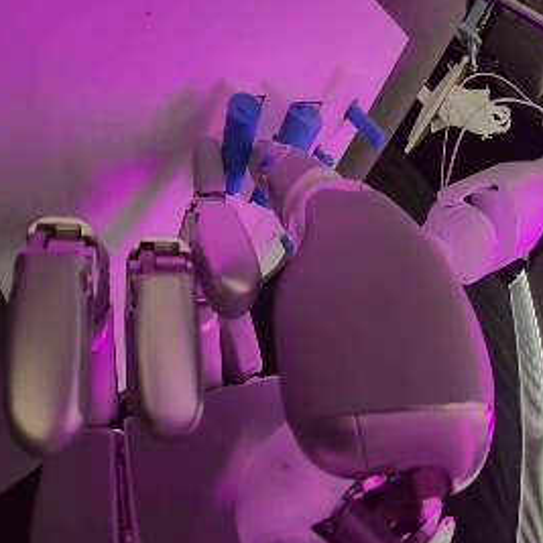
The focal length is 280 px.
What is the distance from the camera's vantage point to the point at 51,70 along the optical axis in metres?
0.05

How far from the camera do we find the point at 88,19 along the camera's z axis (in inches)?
2.08

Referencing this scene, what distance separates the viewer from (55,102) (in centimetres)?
6.1

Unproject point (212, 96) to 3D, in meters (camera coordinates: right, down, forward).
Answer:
(-0.027, -0.064, 0.114)

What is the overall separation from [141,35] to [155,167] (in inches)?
2.14

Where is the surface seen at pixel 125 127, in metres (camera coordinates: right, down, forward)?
(-0.056, -0.043, 0.089)

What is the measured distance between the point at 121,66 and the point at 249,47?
0.203ft

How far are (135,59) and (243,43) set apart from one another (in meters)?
0.05

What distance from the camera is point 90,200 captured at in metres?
0.10

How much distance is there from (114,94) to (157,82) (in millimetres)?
18

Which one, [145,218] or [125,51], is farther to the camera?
[145,218]

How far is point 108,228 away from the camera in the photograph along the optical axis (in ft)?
0.39

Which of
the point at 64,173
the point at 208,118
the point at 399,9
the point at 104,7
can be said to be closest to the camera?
the point at 104,7

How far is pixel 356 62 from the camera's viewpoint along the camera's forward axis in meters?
0.20

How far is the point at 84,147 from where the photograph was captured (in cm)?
8.0

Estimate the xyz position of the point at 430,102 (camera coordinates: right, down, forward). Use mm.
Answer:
(967, -779, 1349)

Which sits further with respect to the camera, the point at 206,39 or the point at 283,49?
the point at 283,49

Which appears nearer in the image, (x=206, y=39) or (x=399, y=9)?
(x=206, y=39)

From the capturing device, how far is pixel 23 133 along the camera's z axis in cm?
5.8

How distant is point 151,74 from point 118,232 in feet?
0.23

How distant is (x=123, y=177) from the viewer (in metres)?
0.11

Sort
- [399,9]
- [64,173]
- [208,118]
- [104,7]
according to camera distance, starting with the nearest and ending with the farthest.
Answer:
[104,7], [64,173], [208,118], [399,9]
